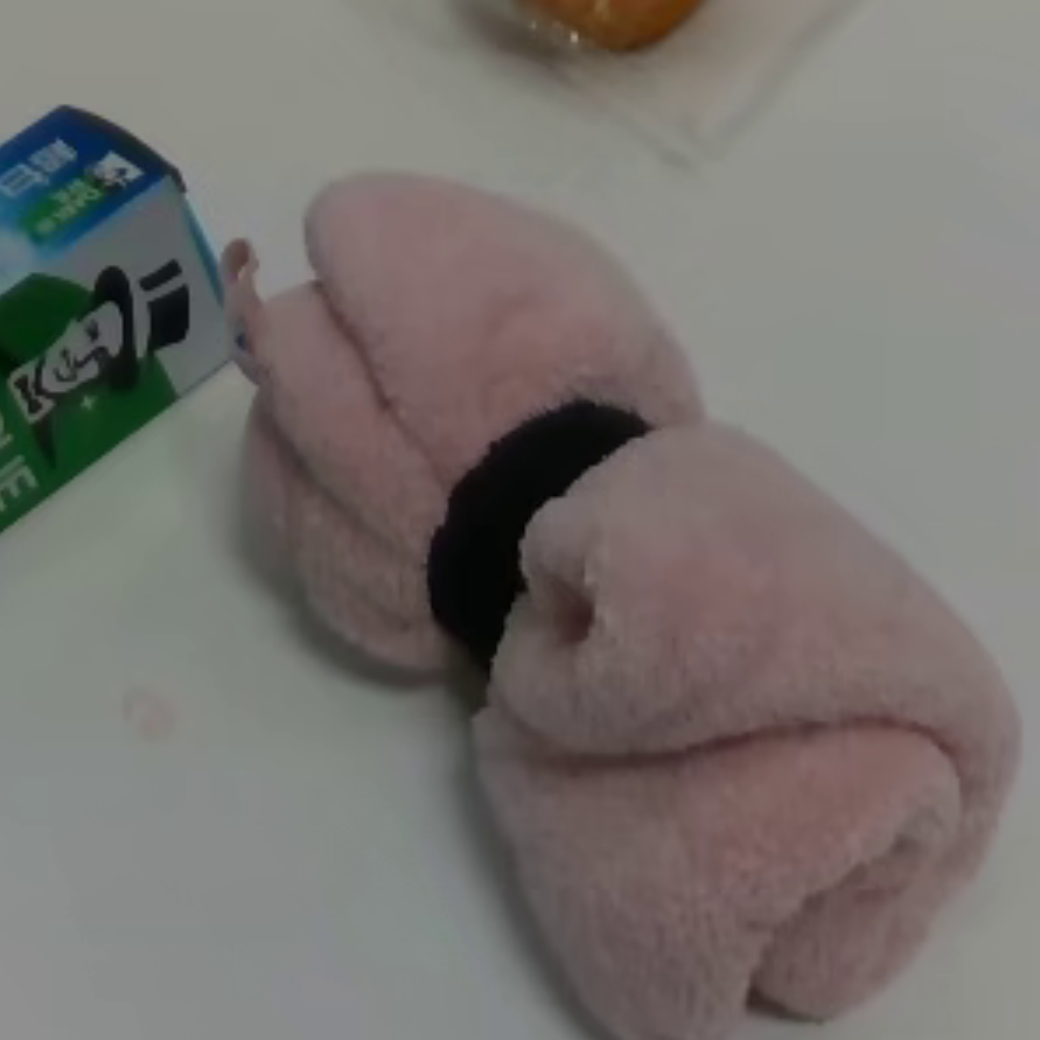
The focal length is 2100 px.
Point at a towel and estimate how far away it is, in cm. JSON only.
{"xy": [747, 737], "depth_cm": 35.6}
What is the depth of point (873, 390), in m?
0.504
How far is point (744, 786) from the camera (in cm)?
35.5
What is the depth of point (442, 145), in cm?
53.9
